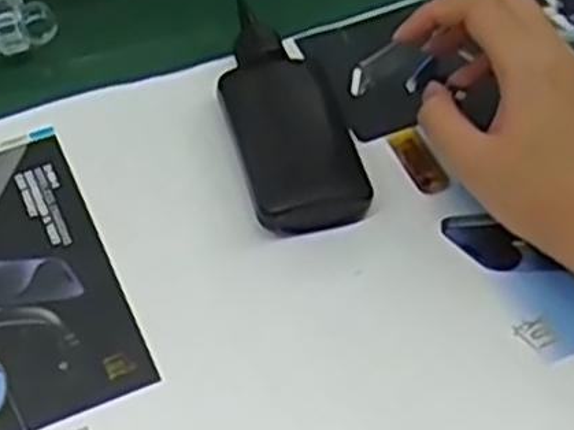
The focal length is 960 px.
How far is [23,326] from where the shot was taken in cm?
41.3

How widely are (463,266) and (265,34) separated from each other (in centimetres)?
15.9

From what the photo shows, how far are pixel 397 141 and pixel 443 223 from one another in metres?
0.052

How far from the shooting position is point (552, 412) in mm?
409

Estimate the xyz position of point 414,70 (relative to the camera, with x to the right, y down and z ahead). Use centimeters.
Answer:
(6.7, -7.6, 50.7)

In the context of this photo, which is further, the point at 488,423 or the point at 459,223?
the point at 459,223

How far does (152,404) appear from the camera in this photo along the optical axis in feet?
1.307

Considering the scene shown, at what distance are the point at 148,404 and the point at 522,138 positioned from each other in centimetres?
19.7

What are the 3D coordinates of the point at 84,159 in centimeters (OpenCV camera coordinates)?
(-9.8, -2.7, 46.1)

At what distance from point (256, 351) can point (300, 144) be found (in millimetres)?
111

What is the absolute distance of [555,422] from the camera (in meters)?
0.406

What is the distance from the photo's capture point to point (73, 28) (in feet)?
1.753

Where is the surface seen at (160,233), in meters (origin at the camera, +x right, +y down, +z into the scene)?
(-0.058, 0.009, 0.442)

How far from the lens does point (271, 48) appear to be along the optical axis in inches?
19.41

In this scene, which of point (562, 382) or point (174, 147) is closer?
point (562, 382)

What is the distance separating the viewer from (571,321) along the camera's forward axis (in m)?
0.433

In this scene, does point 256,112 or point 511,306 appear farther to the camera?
point 256,112

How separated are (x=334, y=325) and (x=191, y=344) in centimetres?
6.5

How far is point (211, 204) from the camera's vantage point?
451 mm

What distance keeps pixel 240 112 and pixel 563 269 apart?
17.0 centimetres

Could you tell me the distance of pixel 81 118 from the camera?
1.552ft
